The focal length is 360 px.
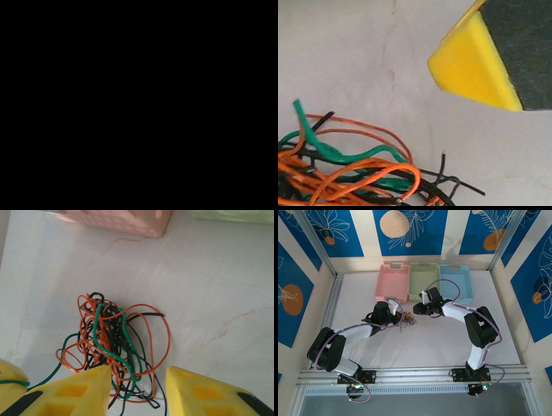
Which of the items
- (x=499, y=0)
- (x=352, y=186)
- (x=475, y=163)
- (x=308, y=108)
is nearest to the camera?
(x=499, y=0)

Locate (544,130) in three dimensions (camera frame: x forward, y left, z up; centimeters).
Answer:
(25.3, -9.0, -1.9)

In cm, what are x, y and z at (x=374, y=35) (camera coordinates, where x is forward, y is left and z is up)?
(23.8, 2.7, 4.5)

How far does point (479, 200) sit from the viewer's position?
0.692 ft

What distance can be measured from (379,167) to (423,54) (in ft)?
0.353

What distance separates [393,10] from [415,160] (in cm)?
11.1

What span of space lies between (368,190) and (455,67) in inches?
2.90

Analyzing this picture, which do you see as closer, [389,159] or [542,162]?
[389,159]

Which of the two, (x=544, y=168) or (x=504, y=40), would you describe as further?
(x=544, y=168)

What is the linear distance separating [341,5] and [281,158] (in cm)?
12.9

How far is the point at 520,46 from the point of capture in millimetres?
110

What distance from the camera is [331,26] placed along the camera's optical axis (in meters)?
0.229

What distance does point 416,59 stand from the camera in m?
0.242

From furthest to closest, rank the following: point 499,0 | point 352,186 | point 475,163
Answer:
point 475,163, point 352,186, point 499,0

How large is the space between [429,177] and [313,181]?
78mm

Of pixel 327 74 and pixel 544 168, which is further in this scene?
pixel 544 168

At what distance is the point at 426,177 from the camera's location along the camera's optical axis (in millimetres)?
206

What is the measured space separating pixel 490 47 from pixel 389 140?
11.0 centimetres

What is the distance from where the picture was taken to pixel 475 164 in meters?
0.221

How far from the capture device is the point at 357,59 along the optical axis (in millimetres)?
225

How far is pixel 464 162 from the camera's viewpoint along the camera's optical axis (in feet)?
0.719

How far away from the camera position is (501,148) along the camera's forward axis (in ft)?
0.767

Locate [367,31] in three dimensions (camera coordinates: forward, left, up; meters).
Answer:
(0.238, 0.032, 0.048)
